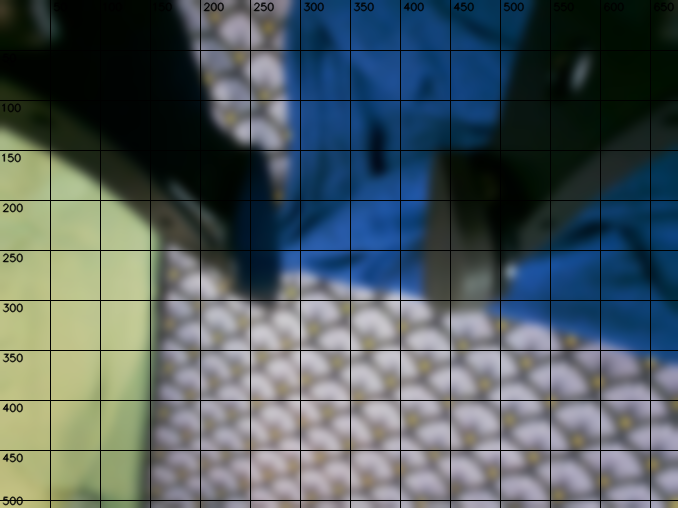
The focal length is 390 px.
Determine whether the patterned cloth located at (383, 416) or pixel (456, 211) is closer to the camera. pixel (456, 211)
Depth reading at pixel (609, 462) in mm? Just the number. 215
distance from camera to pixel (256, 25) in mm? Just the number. 240
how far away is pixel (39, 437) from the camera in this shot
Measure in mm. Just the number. 381
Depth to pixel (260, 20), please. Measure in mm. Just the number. 238
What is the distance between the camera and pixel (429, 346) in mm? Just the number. 239
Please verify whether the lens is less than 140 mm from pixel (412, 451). No
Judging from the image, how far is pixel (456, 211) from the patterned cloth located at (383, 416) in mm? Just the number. 212
